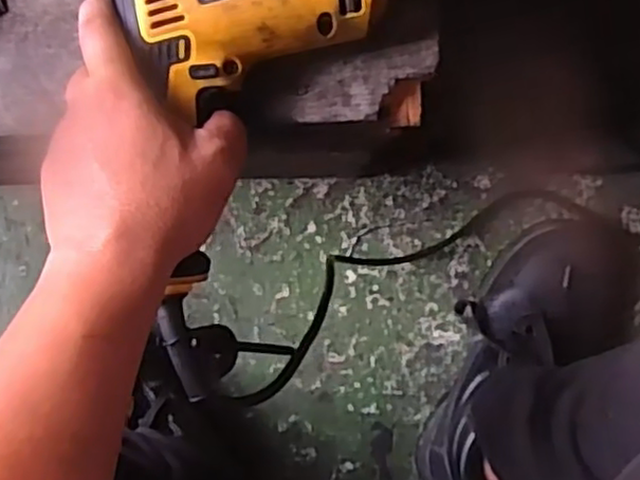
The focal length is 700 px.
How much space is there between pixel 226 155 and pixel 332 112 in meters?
0.080

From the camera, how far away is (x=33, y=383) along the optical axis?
0.257 metres

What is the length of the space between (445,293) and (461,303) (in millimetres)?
35

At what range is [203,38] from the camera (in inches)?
13.55

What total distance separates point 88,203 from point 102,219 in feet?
0.043

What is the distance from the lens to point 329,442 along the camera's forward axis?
2.292 ft

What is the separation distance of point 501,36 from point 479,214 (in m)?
0.168

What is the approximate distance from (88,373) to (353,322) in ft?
1.474

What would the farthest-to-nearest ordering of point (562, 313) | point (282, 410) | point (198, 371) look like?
point (282, 410) > point (562, 313) > point (198, 371)

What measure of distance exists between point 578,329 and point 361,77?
1.136 feet

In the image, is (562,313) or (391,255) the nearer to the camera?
(562,313)

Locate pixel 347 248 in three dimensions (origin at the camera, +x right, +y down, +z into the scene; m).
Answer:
(0.023, 0.009, 0.701)

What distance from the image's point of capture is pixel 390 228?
70.5 cm

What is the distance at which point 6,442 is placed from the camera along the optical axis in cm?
24.1

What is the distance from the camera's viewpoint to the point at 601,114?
718 mm

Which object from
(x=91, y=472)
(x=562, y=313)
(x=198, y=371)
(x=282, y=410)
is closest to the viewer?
(x=91, y=472)

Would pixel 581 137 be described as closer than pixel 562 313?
No

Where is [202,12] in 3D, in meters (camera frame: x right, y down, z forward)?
(-0.059, -0.112, 0.339)

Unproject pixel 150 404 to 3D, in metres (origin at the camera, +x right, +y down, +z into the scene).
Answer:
(-0.152, 0.146, 0.601)

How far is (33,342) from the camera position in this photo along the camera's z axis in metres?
0.266

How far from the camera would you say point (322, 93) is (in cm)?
39.9

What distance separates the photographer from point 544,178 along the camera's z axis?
27.79 inches

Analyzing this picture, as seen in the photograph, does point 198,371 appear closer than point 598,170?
Yes
